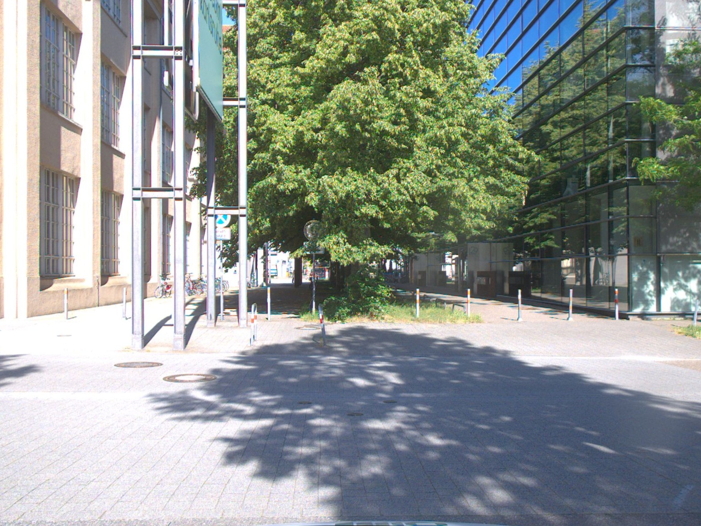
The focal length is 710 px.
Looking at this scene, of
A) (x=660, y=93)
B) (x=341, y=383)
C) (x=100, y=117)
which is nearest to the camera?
(x=341, y=383)

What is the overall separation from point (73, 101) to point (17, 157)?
651 cm

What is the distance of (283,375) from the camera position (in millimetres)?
10684

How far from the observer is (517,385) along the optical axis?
1006 cm

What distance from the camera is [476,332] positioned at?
18.3 meters

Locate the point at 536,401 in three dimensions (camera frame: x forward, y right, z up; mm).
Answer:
(8692, 2283, -1619)

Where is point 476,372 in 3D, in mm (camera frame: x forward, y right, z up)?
(11436, 2030, -1686)

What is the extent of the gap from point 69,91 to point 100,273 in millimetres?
6646

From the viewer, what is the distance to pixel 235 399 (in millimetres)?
9055

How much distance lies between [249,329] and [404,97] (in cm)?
680

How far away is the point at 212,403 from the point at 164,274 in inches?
1442

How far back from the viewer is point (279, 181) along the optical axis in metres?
19.0

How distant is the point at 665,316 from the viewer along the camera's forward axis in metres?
21.0

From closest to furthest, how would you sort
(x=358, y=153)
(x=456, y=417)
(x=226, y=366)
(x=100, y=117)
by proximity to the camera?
(x=456, y=417) → (x=226, y=366) → (x=358, y=153) → (x=100, y=117)

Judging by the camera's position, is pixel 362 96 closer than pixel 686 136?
Yes

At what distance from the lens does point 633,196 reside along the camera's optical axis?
24842 millimetres

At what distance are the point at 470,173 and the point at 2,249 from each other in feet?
48.5

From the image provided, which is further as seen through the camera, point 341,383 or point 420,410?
point 341,383

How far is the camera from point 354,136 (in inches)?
738

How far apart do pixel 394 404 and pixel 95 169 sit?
21.9m

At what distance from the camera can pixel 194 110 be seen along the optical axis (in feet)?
59.2

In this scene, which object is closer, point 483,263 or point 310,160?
point 310,160

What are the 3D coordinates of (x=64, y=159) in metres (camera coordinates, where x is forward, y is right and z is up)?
(24.93, -10.07, 3.48)
